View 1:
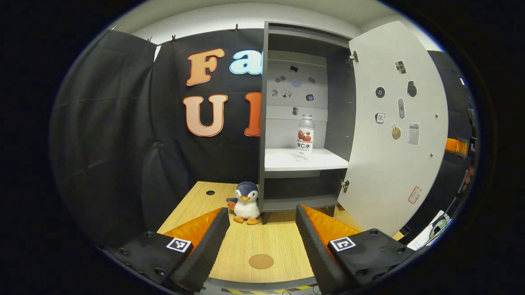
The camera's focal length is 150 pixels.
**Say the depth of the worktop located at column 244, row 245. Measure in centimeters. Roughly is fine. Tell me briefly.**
About 46 cm from the camera.

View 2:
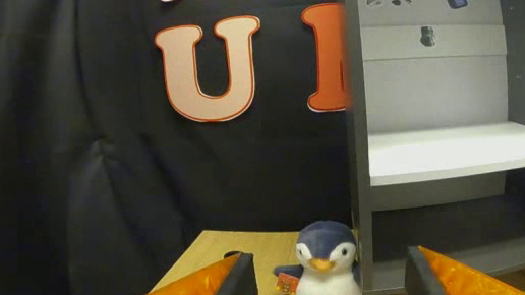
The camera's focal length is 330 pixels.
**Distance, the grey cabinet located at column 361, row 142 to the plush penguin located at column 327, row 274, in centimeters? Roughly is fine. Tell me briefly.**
About 29 cm.

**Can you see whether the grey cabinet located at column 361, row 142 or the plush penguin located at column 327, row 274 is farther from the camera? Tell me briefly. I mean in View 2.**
That would be the plush penguin.

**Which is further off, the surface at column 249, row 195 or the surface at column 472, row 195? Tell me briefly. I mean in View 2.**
Farther: the surface at column 249, row 195

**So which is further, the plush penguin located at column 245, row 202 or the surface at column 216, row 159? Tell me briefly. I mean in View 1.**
I'd go with the surface at column 216, row 159.

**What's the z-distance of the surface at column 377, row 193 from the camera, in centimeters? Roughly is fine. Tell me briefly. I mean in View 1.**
Looks like 33 cm.

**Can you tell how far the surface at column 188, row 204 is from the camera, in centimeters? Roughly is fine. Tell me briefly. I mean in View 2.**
103 cm, roughly.

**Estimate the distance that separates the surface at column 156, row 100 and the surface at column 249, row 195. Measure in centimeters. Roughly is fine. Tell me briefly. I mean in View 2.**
43 cm or so.

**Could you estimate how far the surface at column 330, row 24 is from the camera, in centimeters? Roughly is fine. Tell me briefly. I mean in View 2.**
Depth: 79 cm.

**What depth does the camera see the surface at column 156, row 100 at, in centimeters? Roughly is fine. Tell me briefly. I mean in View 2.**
97 cm.

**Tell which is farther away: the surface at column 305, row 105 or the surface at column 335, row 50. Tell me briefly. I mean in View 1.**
The more distant is the surface at column 305, row 105.

